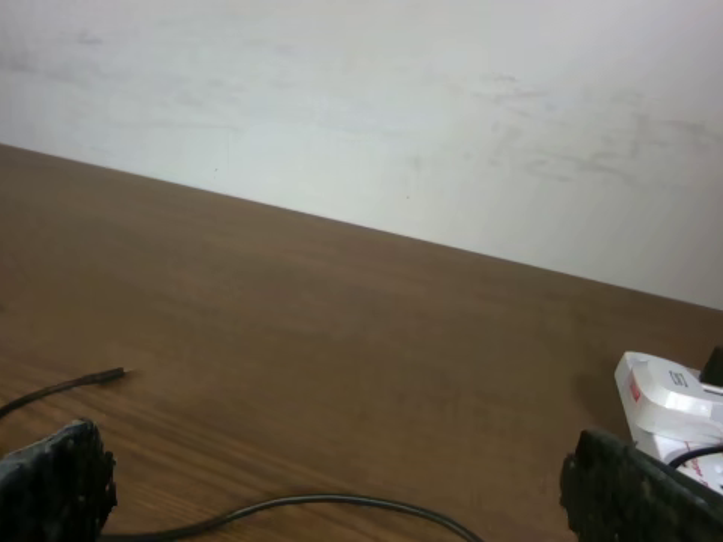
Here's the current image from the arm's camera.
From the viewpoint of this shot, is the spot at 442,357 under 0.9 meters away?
yep
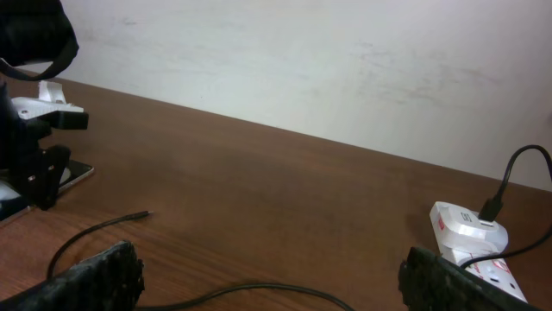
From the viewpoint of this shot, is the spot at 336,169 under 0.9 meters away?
yep
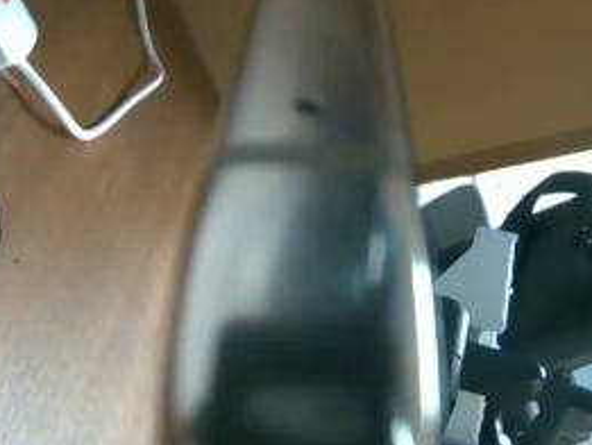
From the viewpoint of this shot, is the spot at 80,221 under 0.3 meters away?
nope
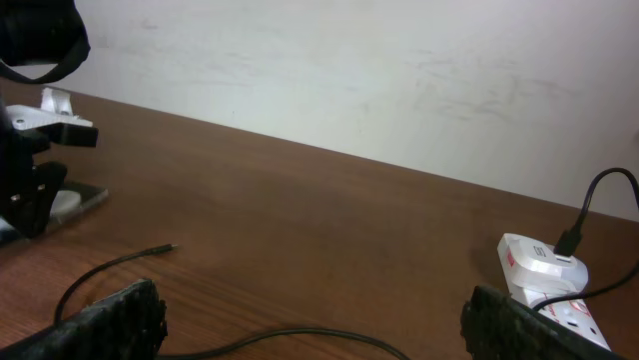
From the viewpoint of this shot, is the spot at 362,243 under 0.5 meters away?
yep
